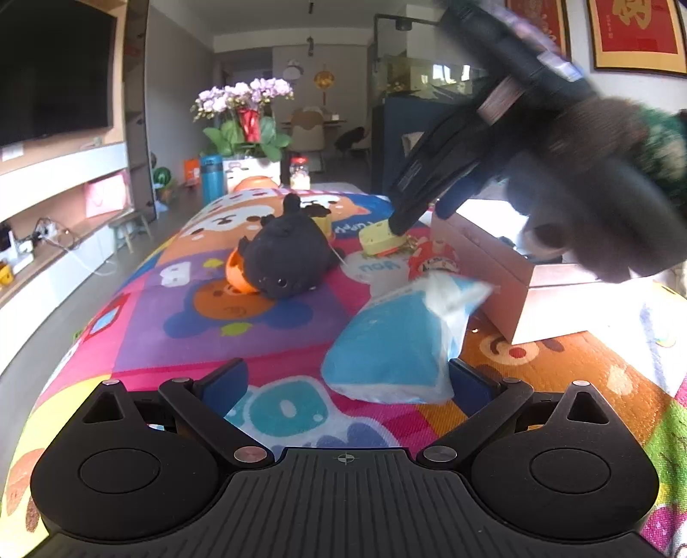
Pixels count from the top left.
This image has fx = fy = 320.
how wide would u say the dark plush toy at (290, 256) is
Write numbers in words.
eight centimetres
